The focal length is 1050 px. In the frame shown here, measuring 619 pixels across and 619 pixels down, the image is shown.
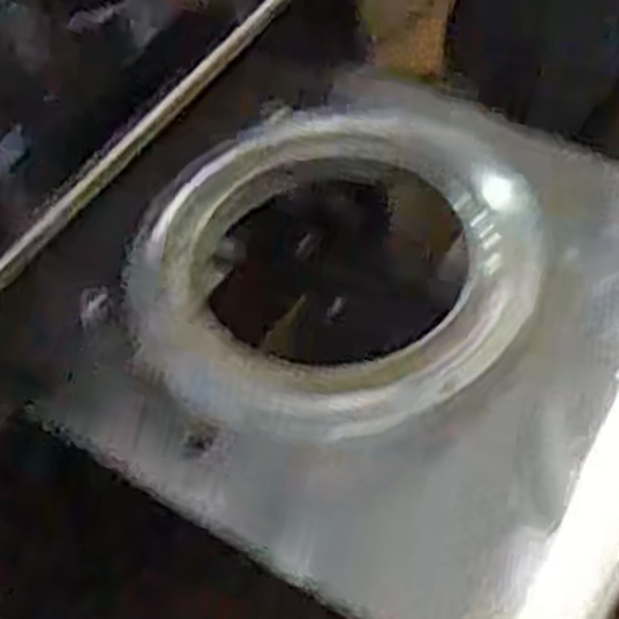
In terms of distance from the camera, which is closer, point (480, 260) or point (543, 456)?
point (543, 456)

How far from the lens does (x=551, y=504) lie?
0.965 ft

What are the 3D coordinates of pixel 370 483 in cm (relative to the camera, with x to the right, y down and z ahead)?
(1.7, 4.9, 29.8)

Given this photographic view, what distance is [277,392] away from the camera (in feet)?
0.98

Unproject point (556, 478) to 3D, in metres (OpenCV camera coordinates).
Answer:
(0.071, 0.049, 0.299)

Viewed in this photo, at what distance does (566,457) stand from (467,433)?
30 mm

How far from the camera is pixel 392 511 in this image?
0.961 feet

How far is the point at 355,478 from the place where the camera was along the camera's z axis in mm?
299

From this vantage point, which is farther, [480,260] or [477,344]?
[480,260]

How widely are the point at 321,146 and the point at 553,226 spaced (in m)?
0.08

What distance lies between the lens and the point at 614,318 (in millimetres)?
327

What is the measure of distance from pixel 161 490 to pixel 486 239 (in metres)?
0.13

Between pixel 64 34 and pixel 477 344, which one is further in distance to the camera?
pixel 64 34

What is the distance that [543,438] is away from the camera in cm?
30.7

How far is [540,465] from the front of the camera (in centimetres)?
30.1

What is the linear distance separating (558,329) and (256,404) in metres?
0.10

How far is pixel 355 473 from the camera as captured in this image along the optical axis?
300 mm

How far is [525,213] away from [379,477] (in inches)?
3.90

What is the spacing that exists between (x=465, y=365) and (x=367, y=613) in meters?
0.07

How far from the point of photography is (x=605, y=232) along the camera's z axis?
1.106 ft

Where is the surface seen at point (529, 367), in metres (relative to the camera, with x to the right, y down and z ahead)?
(0.067, 0.018, 0.318)
